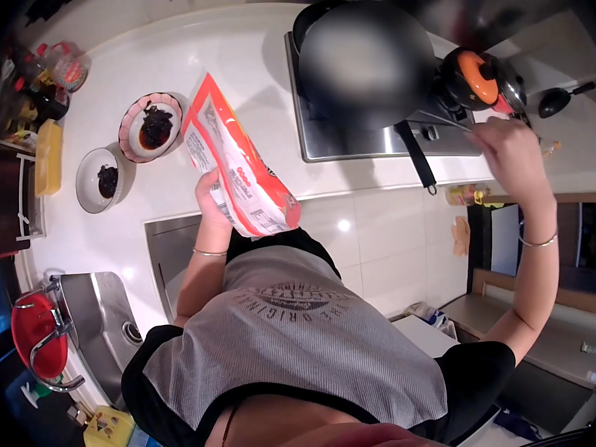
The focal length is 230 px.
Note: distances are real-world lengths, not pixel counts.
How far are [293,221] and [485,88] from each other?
727 mm

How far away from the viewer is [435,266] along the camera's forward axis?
162.3 cm

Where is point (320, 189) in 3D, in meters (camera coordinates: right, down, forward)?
(0.054, -0.082, 0.544)

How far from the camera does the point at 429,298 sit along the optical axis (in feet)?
5.415

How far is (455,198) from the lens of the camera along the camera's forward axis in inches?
61.80

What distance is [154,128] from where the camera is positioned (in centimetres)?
43.6

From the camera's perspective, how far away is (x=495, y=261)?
1.953 meters

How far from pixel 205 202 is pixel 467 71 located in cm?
76.5

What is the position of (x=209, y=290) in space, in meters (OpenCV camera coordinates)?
(-0.152, 0.115, 0.360)

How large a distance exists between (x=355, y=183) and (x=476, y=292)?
86.38 inches

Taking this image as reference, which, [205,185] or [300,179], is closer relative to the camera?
[205,185]

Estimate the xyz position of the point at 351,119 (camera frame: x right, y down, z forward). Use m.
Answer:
(0.169, -0.332, 0.664)

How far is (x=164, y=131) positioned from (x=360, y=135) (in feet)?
1.920

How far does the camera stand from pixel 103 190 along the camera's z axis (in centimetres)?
40.7

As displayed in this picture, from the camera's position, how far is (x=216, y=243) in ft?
1.197

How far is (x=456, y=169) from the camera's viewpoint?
638mm

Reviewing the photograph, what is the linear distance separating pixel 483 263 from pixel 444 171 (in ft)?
6.440

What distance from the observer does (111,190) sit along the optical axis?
0.416m

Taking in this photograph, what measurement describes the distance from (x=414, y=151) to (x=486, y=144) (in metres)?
0.212
